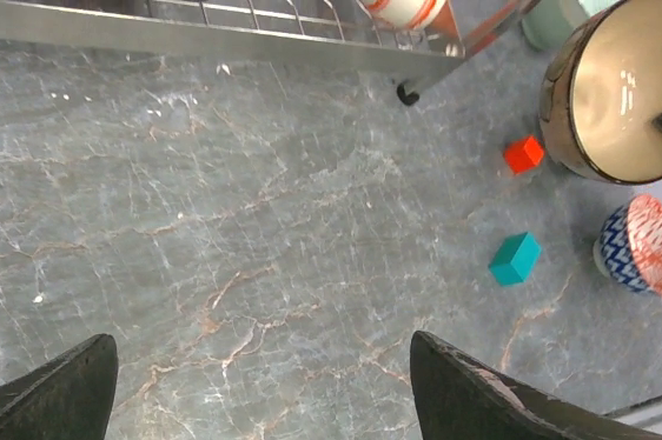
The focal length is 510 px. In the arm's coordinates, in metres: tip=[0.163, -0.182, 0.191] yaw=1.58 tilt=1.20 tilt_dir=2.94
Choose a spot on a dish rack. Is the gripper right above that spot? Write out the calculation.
Dish rack: pixel (217, 28)
Going straight down, the gripper lands at: (116, 384)
Offset right in the image ≈ 0.028 m
Offset up in the image ≈ 0.208 m
Image right, in the arm's axes = (cos(yaw), sin(yaw)) = (cos(1.58), sin(1.58)) = (-0.009, 1.000)
Image up, in the arm's axes = (-sin(yaw), cos(yaw)) = (-1.000, -0.009)
Move = offset right × image right + offset up × image up = 0.028 × (-0.009, 1.000) + 0.208 × (-1.000, -0.009) = (-0.208, 0.026) m
New position = tip + move = (0.163, -0.182) + (-0.208, 0.026) = (-0.045, -0.156) m
Length of the move = √((-0.208)² + 0.026²) = 0.210 m
Lined up (within 0.02 m)? 0.210 ≥ 0.02, so no
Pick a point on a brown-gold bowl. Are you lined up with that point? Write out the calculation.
Brown-gold bowl: pixel (636, 65)
Going straight down, the gripper lands at: (116, 384)
Offset right in the image ≈ 0.339 m
Offset up in the image ≈ 0.241 m
Image right, in the arm's axes = (cos(yaw), sin(yaw)) = (cos(1.58), sin(1.58)) = (-0.009, 1.000)
Image up, in the arm's axes = (-sin(yaw), cos(yaw)) = (-1.000, -0.009)
Move = offset right × image right + offset up × image up = 0.339 × (-0.009, 1.000) + 0.241 × (-1.000, -0.009) = (-0.244, 0.337) m
New position = tip + move = (0.163, -0.182) + (-0.244, 0.337) = (-0.081, 0.155) m
Length of the move = √((-0.244)² + 0.337²) = 0.416 m
Lined up (within 0.02 m)? 0.416 ≥ 0.02, so no
